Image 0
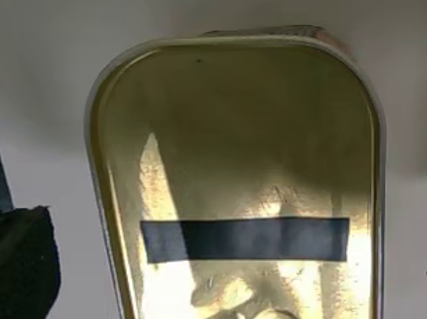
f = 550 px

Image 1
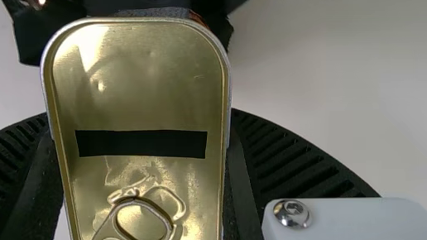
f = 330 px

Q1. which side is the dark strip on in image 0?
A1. right

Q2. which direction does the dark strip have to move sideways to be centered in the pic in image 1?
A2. right

